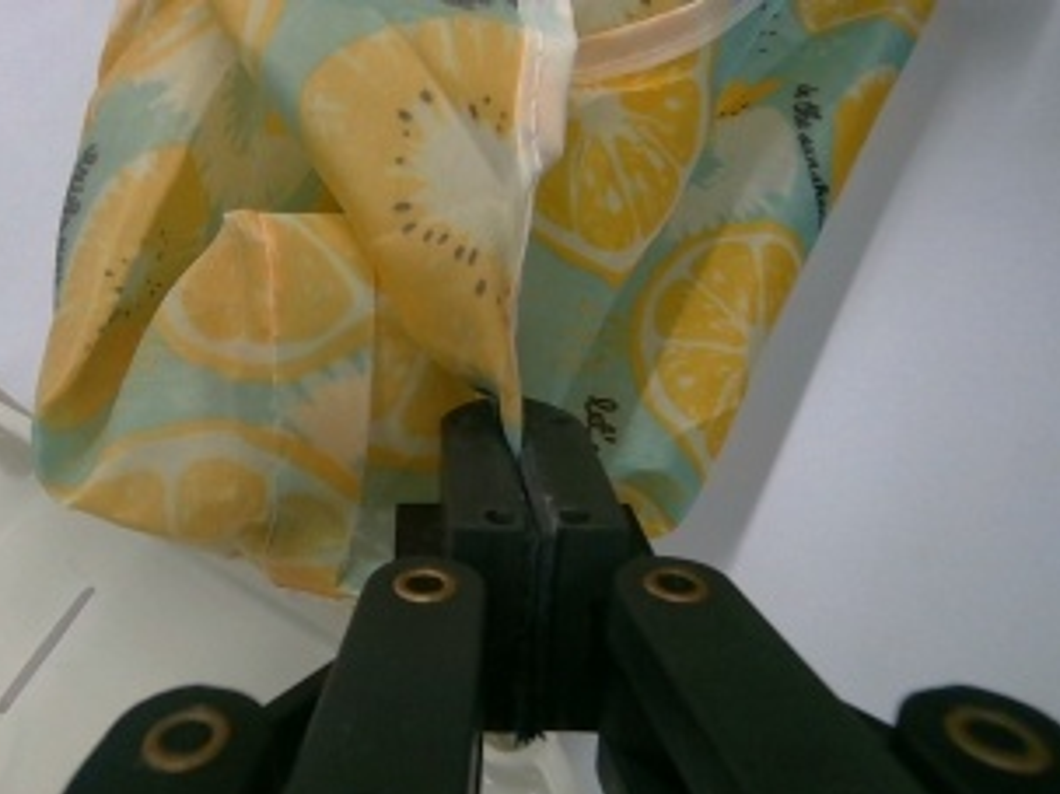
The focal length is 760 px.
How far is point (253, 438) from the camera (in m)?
0.101
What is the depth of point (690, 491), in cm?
13.3
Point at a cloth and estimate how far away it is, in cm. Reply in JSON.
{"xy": [428, 201], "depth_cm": 9.1}
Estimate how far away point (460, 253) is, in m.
0.092
